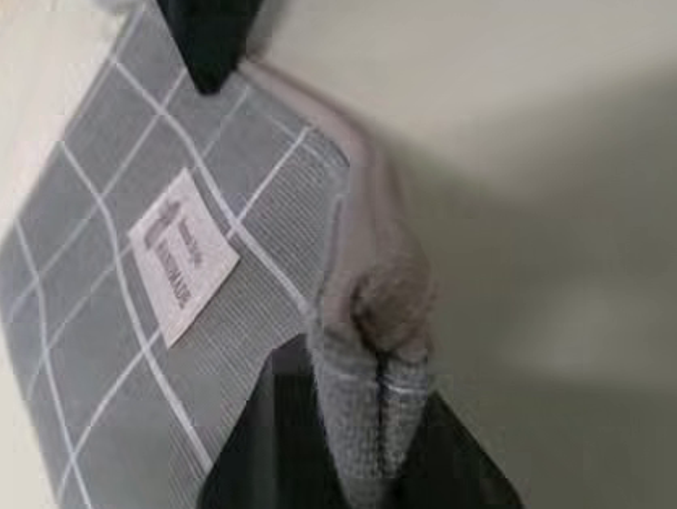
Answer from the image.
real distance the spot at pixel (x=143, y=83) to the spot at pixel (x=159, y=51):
0.011 m
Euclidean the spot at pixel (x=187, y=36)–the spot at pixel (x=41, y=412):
0.116 m
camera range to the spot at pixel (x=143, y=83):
0.199 m
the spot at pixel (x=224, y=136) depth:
0.159 m
